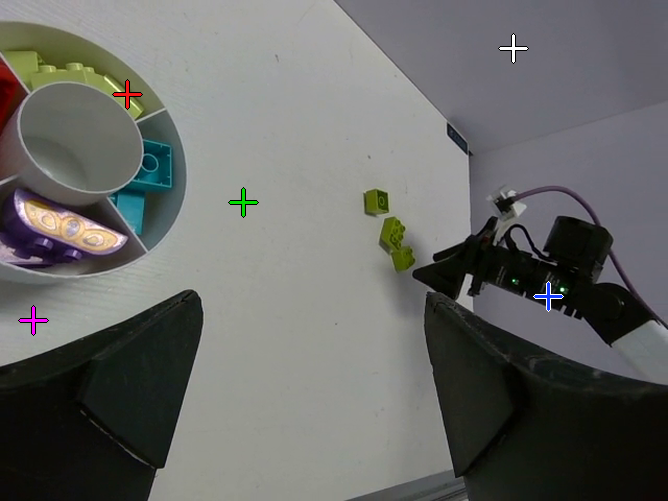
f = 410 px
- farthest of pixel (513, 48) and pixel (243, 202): pixel (513, 48)
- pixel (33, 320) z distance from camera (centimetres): 29.1
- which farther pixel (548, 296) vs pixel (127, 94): pixel (548, 296)
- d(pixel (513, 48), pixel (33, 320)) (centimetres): 77.9
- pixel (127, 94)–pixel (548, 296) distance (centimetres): 50.0
